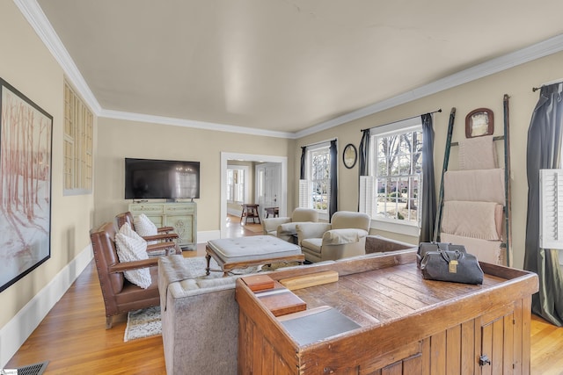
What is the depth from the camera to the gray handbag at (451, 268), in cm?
142.5
